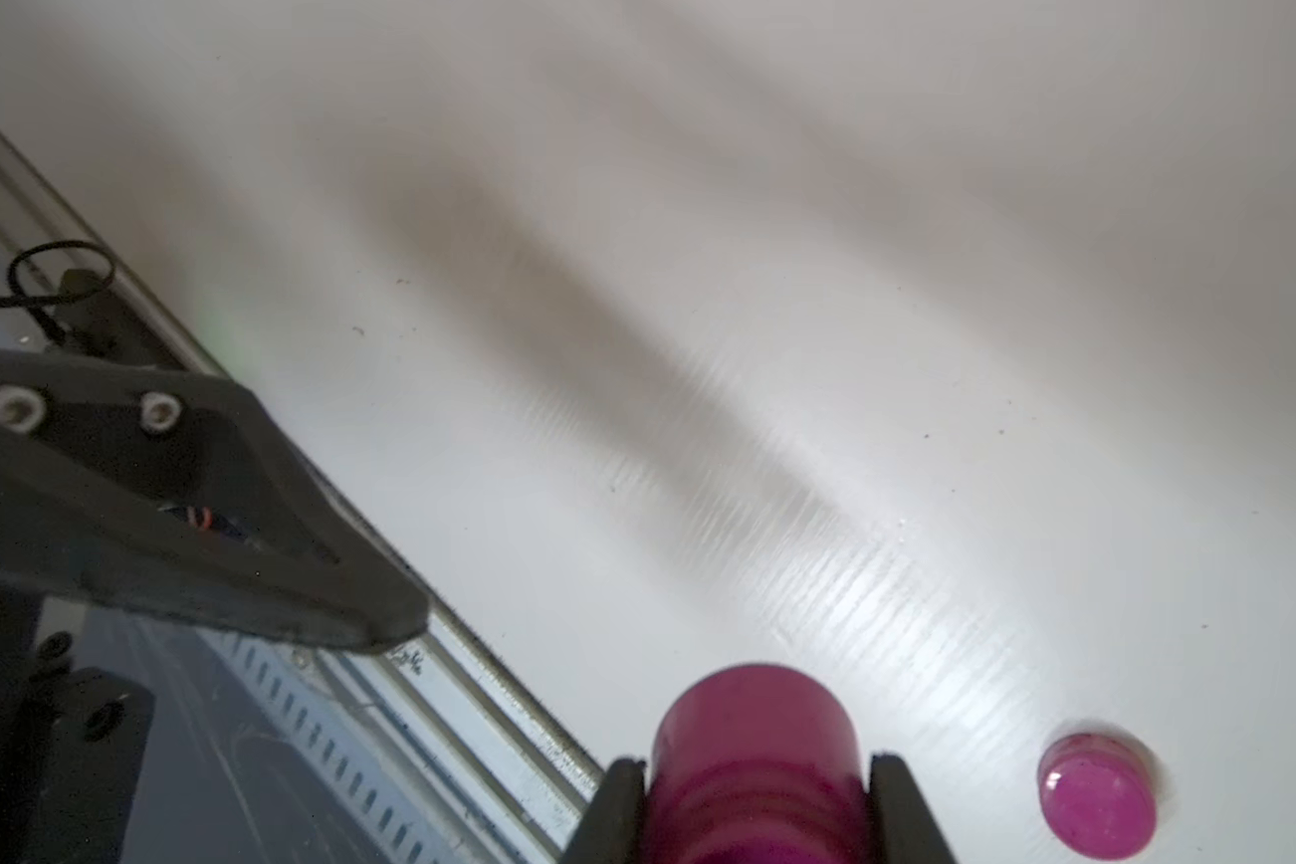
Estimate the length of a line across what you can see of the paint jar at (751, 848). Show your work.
Real span ~ 2.7 cm
Opposite edges: (642, 848), (868, 848)
Span in pixels = 868 - 642 = 226 px
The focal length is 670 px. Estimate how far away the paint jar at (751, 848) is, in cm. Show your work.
Distance = focal length * real span / span in pixels = 670 * 2.7 / 226 = 8.0 cm
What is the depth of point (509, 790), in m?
0.299
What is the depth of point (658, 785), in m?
0.088
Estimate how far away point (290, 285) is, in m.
0.306
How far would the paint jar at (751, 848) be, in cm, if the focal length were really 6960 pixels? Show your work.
Distance = focal length * real span / span in pixels = 6960 * 2.7 / 226 = 83.2 cm
